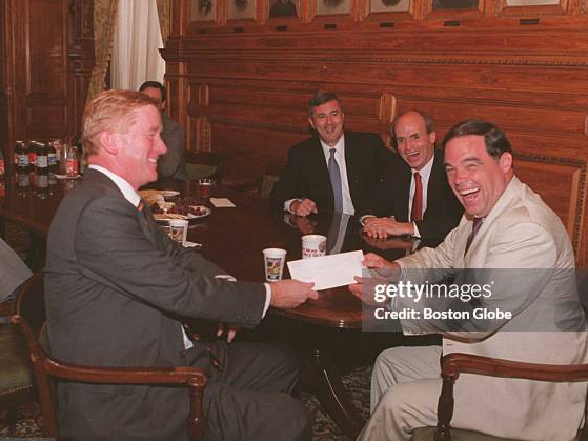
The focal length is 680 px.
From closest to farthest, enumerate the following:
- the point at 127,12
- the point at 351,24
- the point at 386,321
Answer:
1. the point at 386,321
2. the point at 351,24
3. the point at 127,12

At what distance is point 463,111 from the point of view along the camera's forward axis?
15.6 feet

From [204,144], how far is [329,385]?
442cm

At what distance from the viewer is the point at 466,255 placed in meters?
2.35

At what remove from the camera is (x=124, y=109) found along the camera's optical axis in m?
1.99

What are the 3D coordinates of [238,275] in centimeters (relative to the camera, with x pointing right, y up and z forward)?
(-20, -20, 251)

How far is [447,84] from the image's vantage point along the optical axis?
4.81m

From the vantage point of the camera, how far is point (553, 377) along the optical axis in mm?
1876

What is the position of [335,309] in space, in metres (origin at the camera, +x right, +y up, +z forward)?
(0.13, -0.29, 2.19)

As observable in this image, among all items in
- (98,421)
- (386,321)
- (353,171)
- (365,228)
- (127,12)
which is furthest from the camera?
(127,12)

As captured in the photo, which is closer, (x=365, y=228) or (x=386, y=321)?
(x=386, y=321)

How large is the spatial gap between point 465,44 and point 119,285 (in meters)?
3.52

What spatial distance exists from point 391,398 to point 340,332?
176 centimetres

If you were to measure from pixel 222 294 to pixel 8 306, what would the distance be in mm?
793

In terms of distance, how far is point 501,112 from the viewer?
4.56 meters

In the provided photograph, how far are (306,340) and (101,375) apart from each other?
1.70 metres

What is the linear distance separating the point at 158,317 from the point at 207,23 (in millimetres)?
5259

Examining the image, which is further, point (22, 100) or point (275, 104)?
point (22, 100)

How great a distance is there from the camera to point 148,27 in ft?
26.4

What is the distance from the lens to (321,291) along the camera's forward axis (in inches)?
93.2

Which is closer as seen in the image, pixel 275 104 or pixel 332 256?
pixel 332 256

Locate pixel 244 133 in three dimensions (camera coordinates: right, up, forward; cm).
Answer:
(-47, 83, 650)

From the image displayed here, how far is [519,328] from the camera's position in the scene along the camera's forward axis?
6.74 feet
